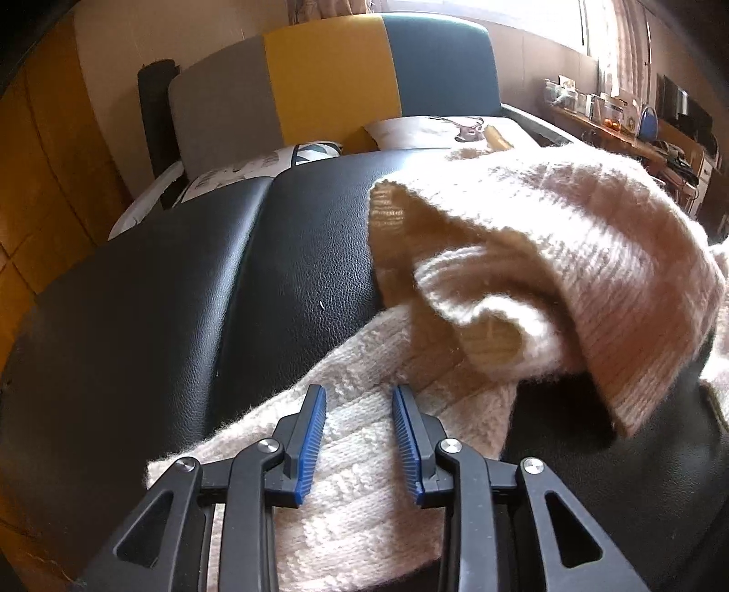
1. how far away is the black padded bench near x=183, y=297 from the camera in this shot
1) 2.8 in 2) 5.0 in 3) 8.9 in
3
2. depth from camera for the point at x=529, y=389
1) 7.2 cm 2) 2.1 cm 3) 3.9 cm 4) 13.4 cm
4
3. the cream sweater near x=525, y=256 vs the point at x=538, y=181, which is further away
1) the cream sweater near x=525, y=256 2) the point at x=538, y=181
2
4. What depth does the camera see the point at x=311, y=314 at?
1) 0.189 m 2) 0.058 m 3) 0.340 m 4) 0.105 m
1
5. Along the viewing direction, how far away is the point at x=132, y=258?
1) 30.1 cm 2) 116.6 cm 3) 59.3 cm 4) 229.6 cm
1
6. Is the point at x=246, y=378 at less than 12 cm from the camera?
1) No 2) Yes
1
